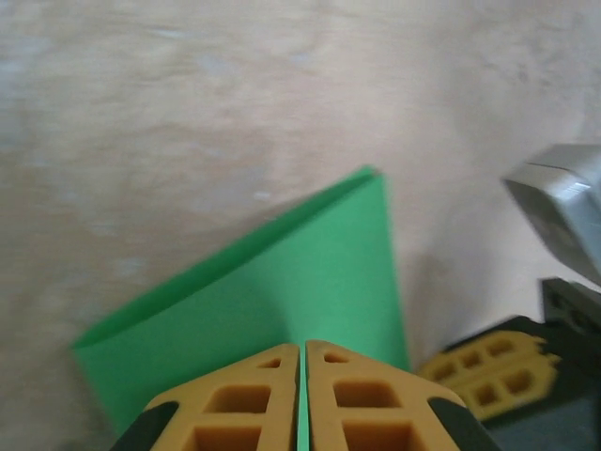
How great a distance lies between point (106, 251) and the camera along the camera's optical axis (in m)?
0.07

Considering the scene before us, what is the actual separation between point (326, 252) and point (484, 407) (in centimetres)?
7.7

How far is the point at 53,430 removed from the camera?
0.07 meters

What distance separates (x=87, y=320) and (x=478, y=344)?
145 millimetres

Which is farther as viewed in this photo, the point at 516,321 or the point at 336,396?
the point at 516,321

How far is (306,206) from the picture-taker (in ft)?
0.34

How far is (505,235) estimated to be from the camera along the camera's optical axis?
0.21 m

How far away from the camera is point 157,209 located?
0.08m

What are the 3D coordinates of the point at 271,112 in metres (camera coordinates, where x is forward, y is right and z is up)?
(0.092, -0.006, 0.028)

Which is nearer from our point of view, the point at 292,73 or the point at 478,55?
the point at 292,73

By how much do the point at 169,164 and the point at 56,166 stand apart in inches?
0.80

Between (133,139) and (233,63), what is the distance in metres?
0.03

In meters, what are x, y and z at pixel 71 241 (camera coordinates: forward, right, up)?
(0.066, -0.041, -0.003)

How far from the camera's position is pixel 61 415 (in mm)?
68

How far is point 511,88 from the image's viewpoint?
190 mm

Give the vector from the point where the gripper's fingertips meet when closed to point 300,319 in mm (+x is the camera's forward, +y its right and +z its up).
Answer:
(11, 0, 7)

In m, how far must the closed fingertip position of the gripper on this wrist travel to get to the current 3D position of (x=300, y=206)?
0.04

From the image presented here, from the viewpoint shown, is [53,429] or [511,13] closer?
[53,429]

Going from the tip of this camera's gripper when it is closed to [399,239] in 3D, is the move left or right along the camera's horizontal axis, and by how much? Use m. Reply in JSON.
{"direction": "right", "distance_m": 0.038}

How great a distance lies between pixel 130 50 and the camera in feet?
0.23

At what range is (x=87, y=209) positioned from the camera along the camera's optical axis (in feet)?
0.22

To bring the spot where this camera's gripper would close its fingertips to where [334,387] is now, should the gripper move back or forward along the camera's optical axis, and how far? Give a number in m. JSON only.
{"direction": "back", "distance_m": 0.025}

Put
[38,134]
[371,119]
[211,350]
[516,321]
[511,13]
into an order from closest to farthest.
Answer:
[38,134], [211,350], [371,119], [516,321], [511,13]

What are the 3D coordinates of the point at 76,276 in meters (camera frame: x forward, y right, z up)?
(0.067, -0.041, -0.010)

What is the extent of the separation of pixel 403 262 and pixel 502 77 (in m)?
0.12

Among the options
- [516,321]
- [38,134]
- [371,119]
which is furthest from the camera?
[516,321]

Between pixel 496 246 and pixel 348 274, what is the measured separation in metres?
0.13
